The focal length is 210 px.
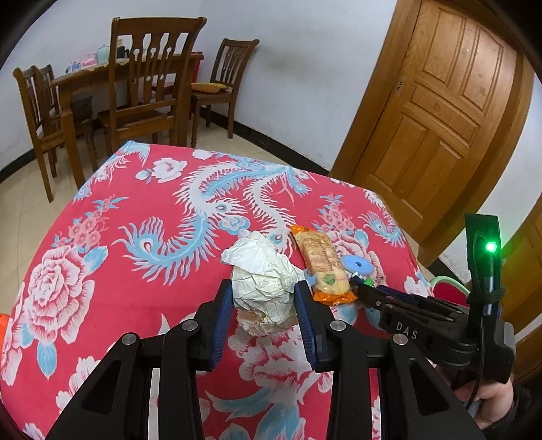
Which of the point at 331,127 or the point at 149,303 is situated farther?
the point at 331,127

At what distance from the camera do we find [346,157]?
1.24 m

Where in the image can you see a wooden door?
[440, 101]

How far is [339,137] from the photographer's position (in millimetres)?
1219

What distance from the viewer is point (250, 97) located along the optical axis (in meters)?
1.47

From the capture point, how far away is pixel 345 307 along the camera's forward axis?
20.5cm

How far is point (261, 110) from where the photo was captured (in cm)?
148.4

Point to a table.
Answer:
[90,75]

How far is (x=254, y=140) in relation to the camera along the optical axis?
1.67m

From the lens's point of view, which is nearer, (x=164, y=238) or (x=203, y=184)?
(x=164, y=238)

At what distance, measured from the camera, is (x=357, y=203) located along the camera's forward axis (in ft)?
1.19

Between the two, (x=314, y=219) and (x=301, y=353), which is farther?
(x=314, y=219)

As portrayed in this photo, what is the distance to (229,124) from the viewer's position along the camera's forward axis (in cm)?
158.6

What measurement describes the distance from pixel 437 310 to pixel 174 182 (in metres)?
0.36

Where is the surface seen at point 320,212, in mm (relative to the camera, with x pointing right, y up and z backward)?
(82, 29, -310)

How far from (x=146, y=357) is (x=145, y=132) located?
103.1 cm

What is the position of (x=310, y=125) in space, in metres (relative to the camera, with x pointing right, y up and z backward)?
(0.306, 0.744, -1.308)

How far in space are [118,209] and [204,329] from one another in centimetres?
22.9

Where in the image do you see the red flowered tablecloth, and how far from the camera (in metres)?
[119,271], 0.169 metres

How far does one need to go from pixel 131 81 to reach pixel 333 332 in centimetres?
100.0
